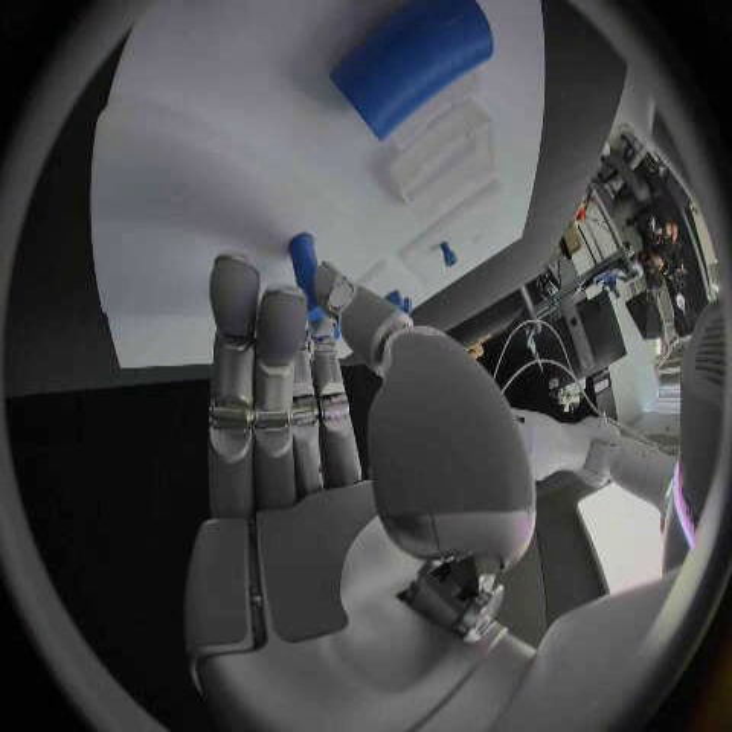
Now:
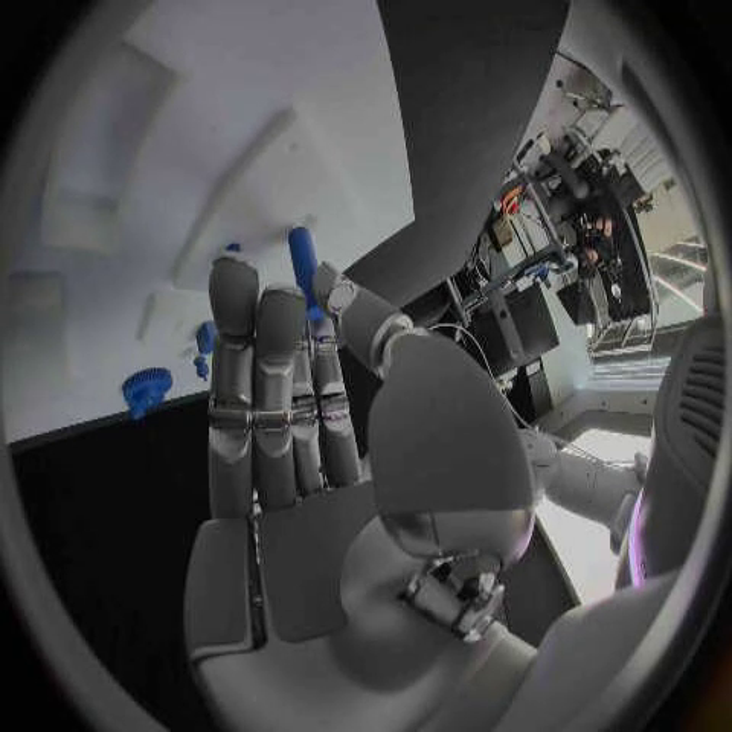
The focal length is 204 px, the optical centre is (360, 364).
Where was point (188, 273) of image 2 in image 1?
[410, 255]
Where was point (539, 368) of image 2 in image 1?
[606, 384]
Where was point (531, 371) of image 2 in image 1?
[599, 388]
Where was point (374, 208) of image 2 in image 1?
[504, 232]
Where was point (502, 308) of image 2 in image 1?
[573, 316]
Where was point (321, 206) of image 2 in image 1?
[484, 230]
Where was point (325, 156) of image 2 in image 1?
[498, 205]
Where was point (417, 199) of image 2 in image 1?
[525, 226]
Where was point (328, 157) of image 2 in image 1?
[499, 206]
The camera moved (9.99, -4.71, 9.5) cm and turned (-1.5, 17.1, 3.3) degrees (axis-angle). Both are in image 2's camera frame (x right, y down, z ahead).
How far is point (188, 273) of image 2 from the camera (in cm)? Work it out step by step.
Same point in image 1: (410, 255)
Lens distortion: too large to triangulate
Estimated depth ~ 10.1 cm
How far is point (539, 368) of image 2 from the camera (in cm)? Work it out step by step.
Same point in image 1: (606, 384)
Lens distortion: too large to triangulate
Estimated depth ~ 238.5 cm
